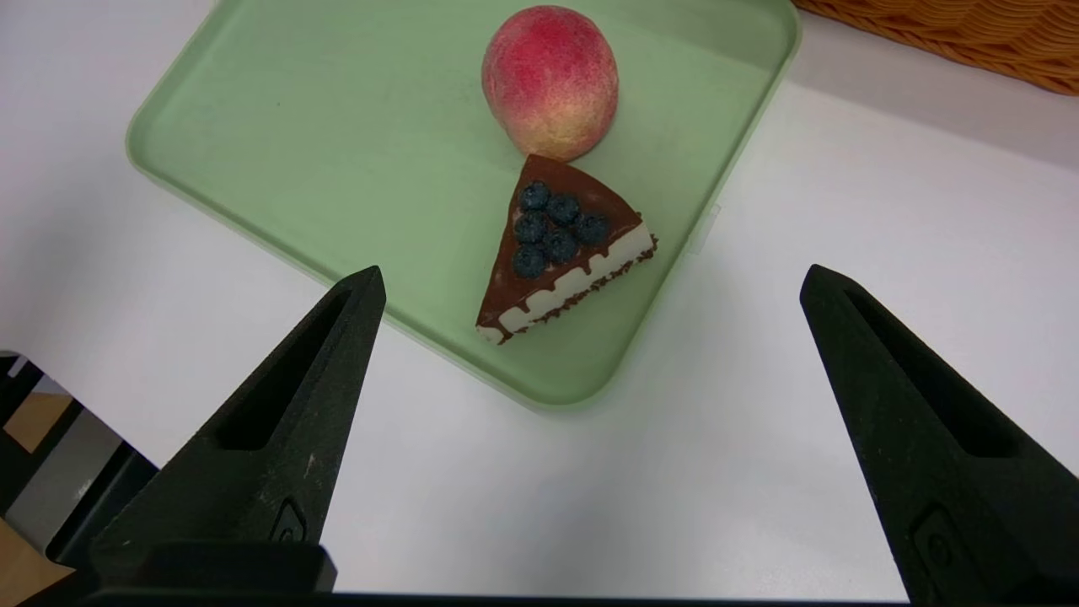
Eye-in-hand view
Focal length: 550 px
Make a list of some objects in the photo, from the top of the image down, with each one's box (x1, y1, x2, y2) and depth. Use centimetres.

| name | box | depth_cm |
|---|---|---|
| green tray | [127, 0, 800, 406] | 35.1 |
| red peach | [482, 6, 619, 162] | 25.5 |
| chocolate cake slice | [476, 155, 657, 344] | 24.8 |

